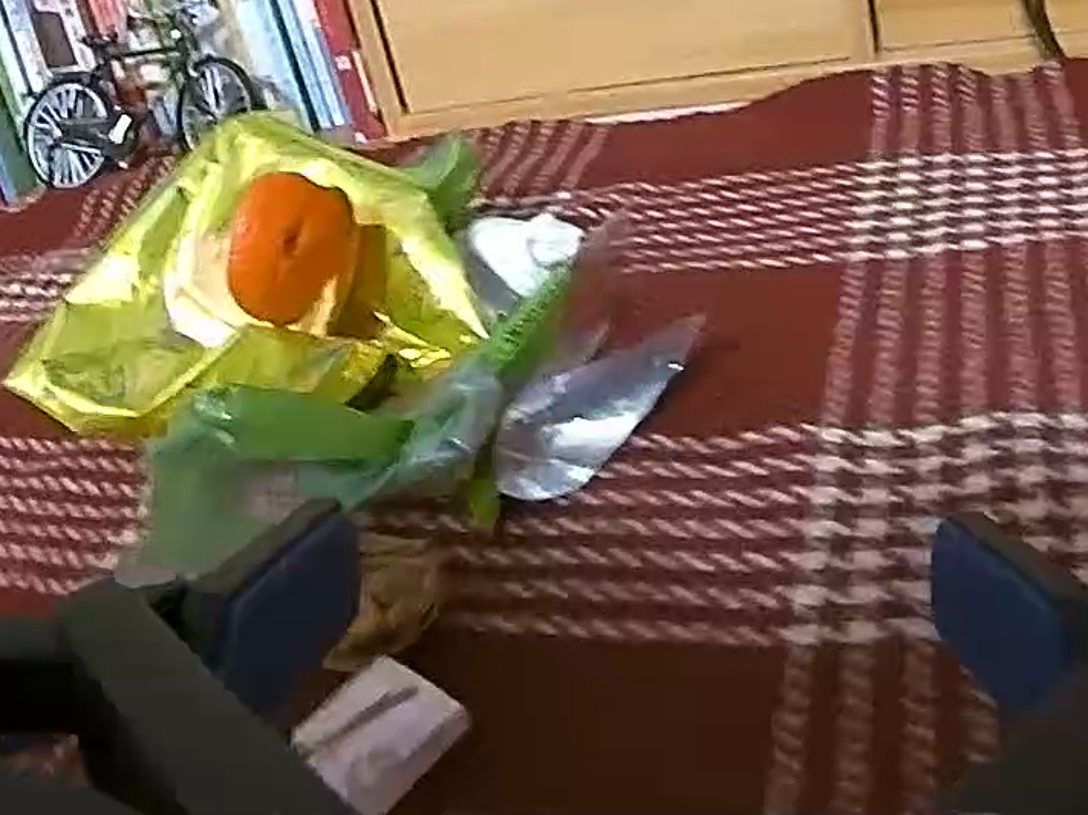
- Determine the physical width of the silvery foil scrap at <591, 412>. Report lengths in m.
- 0.025 m
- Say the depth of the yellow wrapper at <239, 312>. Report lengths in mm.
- Maybe 313 mm.
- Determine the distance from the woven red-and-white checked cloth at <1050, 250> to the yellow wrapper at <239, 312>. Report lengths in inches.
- That's roughly 9.7 in.
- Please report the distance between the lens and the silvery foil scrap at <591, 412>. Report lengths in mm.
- About 300 mm from the camera.
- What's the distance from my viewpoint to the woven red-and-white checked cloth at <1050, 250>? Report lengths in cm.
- Looks like 34.3 cm.
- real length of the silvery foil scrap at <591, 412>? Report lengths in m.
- That's around 0.063 m.
